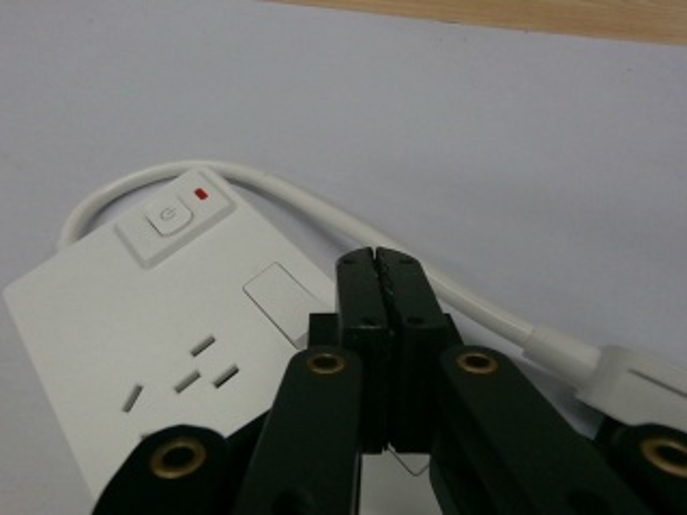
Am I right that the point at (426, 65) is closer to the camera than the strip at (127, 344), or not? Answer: no
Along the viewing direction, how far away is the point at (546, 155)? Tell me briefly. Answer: 19.7 cm.
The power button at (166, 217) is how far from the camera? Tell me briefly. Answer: I'd say 16.2 cm.
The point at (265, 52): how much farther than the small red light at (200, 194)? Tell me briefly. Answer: The point at (265, 52) is 10.3 cm farther back.
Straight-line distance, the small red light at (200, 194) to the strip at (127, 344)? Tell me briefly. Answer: roughly 5.9 cm
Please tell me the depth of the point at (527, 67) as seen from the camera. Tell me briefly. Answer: Estimated at 23.3 cm.
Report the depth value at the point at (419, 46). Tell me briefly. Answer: The depth is 25.6 cm.
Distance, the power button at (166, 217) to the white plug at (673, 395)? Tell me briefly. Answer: The distance is about 15.4 cm.
